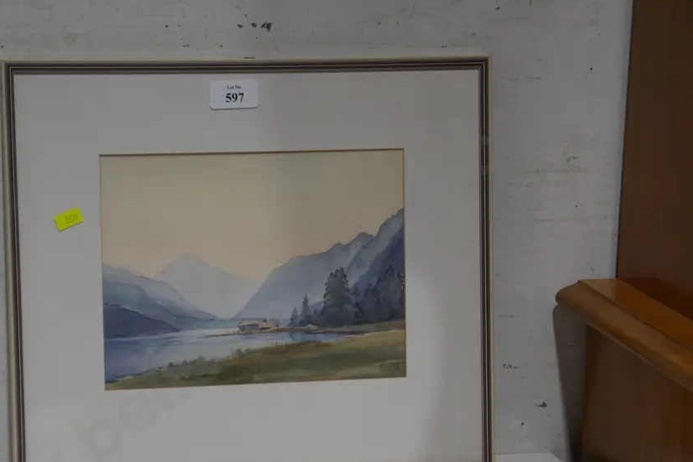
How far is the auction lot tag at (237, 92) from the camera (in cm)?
162.0
